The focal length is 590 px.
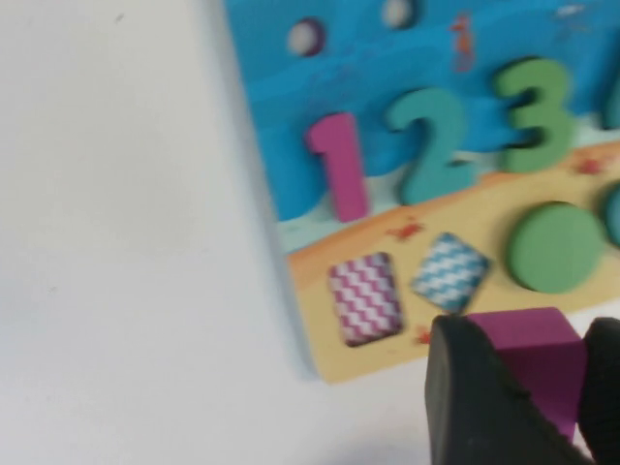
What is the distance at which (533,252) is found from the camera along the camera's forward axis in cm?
23.0

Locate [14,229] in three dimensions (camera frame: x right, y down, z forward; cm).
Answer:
(-11.2, -0.4, 22.3)

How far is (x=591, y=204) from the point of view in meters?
0.232

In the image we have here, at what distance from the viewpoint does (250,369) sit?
242 mm

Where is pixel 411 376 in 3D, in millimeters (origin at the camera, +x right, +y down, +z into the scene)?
(42, 58, 247)

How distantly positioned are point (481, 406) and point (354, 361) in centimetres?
16.3

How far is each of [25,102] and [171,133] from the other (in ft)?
0.171

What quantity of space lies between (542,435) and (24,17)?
0.214 m

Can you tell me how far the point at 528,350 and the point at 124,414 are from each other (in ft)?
0.595

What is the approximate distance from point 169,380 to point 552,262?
0.159 metres

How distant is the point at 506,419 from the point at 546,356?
1.69 inches

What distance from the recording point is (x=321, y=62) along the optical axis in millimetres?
212

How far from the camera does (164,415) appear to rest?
0.796 ft

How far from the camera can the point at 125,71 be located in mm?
216

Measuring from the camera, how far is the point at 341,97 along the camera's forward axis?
21.5 cm

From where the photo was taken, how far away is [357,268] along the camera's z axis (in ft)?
0.756

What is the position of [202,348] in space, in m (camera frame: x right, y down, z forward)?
(-0.044, 0.044, 0.238)

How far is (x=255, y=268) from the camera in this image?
0.766 ft
